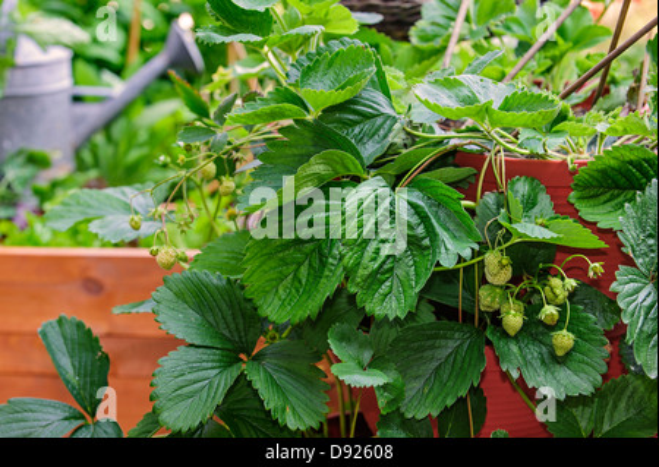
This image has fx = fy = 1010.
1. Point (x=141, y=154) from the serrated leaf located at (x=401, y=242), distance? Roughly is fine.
4 feet
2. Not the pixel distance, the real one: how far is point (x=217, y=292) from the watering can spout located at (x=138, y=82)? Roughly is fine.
4 feet
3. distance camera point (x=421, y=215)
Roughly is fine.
2 feet
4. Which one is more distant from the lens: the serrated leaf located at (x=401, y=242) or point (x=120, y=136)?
point (x=120, y=136)
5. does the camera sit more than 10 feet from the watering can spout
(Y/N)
N
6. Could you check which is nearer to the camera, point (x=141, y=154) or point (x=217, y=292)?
point (x=217, y=292)
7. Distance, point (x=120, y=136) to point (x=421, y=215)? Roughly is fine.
5 feet
